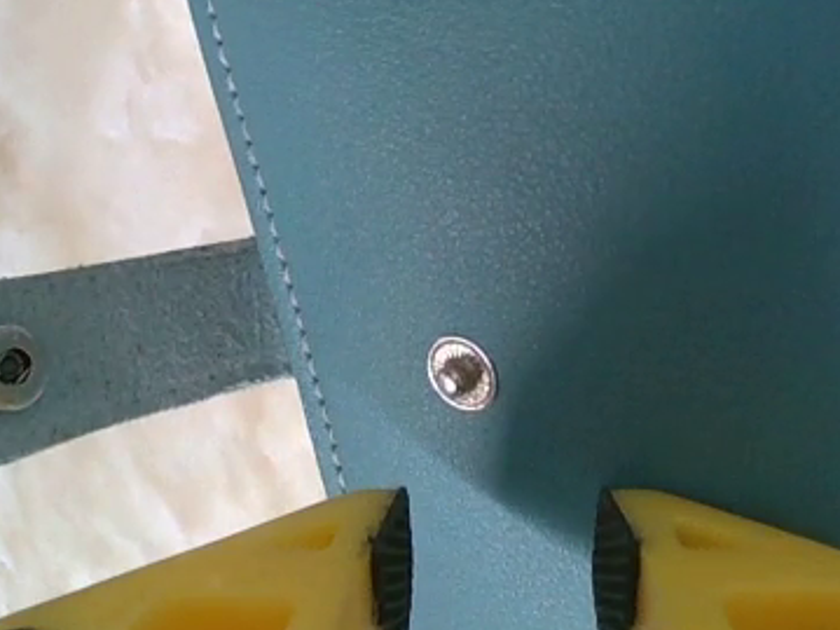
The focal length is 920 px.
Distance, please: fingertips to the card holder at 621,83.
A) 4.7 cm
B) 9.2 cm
A
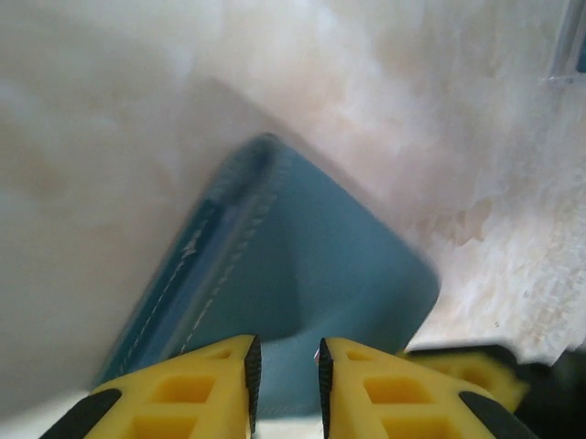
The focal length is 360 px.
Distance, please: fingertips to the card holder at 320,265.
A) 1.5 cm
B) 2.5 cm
B
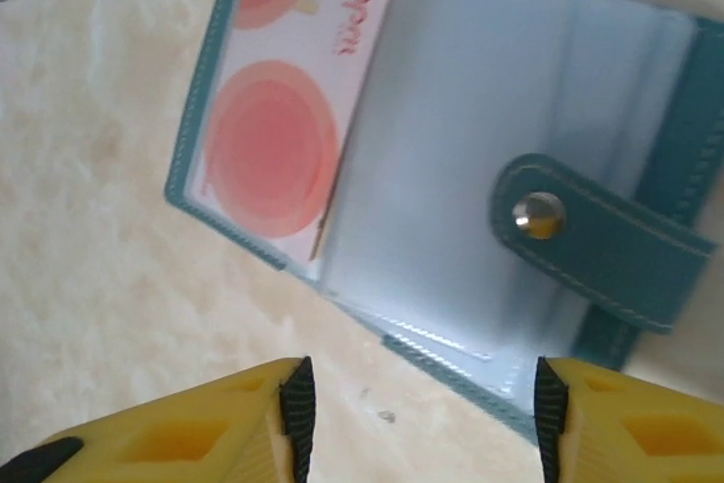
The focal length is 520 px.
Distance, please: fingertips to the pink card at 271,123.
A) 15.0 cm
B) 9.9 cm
B
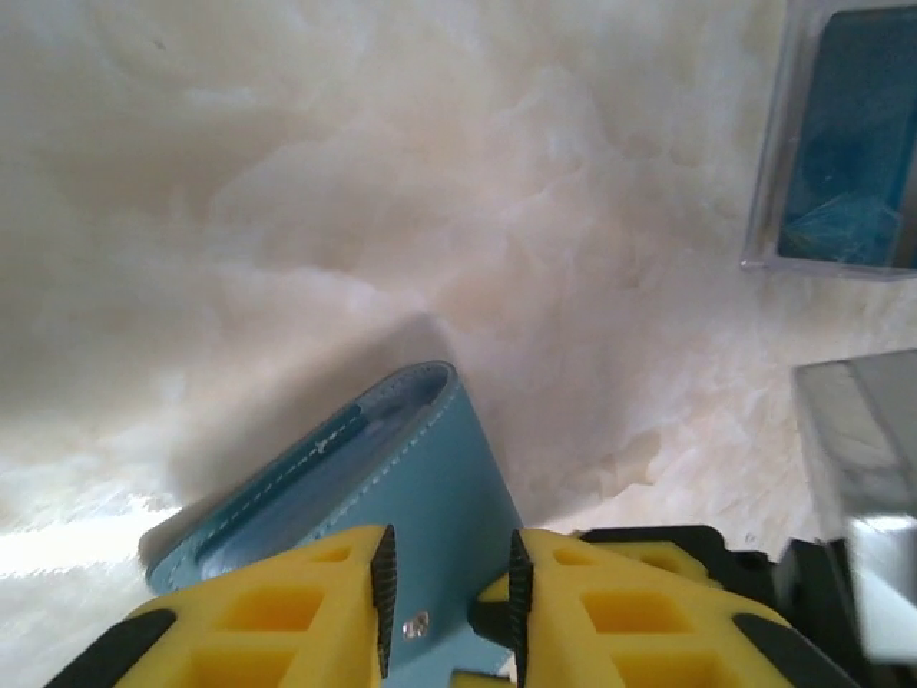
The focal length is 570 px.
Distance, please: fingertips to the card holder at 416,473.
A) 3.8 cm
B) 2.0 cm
A
